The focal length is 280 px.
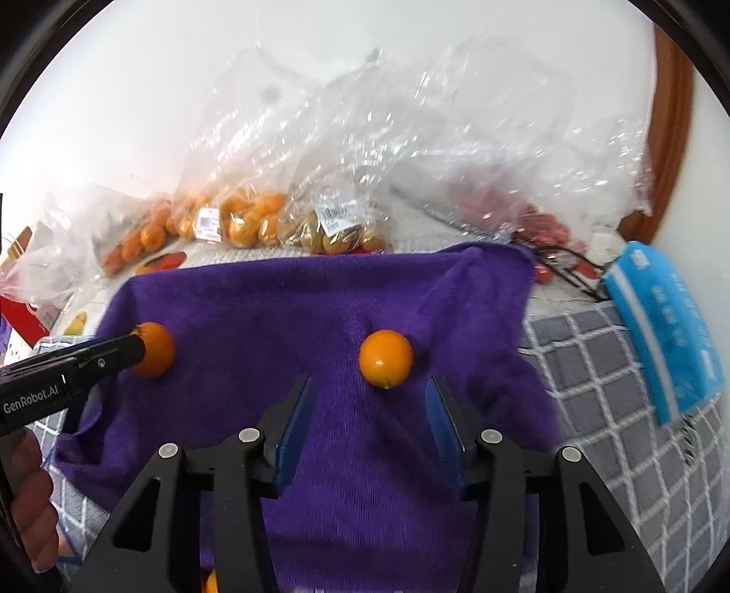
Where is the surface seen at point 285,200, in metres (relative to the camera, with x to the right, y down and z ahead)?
(-0.093, -0.122, 0.285)

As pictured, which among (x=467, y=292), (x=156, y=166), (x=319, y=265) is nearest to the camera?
(x=467, y=292)

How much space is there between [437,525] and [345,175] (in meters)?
0.266

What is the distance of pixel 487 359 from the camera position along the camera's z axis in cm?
14.9

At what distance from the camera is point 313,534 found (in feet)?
0.369

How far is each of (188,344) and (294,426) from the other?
0.557 ft

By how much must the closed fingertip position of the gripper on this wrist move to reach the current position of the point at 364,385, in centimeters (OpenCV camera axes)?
(-0.4, 0.9, 3.9)

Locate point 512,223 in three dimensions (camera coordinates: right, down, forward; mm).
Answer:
(129, -79, 222)

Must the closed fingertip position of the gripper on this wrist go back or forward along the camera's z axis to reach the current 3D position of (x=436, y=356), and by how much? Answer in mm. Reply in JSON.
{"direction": "forward", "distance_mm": 49}

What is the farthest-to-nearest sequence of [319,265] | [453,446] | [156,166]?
[156,166], [319,265], [453,446]

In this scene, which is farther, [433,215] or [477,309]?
[433,215]

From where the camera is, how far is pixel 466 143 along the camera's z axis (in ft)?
0.574

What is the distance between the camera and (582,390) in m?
0.155

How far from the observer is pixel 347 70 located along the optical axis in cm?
22.4

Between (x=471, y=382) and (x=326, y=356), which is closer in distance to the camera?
(x=471, y=382)

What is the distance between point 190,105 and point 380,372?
400 mm

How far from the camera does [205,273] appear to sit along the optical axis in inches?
8.22

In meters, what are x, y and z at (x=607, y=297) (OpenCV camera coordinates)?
(0.233, -0.013, 0.204)

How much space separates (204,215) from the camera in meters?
0.277

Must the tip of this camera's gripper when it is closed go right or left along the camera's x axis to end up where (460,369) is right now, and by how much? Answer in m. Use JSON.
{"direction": "right", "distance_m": 0.054}

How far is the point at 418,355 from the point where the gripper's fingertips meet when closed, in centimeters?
5.9

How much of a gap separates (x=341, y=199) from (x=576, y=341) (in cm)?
23.6

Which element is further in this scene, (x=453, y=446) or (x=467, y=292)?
(x=467, y=292)

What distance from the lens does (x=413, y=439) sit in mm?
142

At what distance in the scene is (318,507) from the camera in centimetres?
12.3

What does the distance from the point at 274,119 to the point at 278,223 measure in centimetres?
11.9

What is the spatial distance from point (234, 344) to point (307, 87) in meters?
0.259
